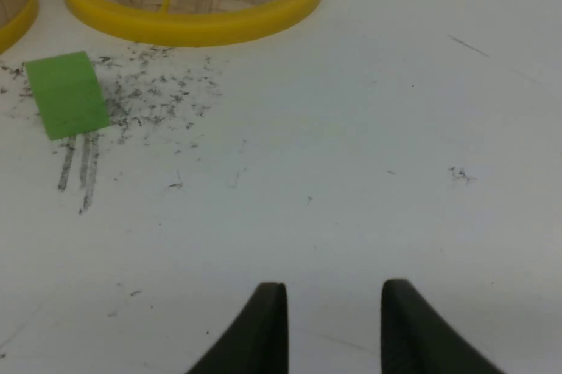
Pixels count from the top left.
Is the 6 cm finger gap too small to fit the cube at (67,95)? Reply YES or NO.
NO
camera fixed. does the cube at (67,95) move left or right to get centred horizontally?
Right
